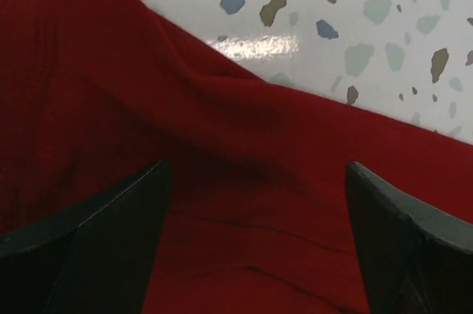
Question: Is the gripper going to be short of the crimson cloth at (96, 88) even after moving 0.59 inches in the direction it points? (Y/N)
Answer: Y.

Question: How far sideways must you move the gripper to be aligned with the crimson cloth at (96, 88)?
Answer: For the crimson cloth at (96, 88): 6.7 centimetres to the left.

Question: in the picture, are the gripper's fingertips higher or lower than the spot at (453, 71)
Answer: In the picture, the gripper's fingertips appear lower than the spot at (453, 71).

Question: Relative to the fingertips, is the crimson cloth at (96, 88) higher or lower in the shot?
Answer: The crimson cloth at (96, 88) is higher in the shot.

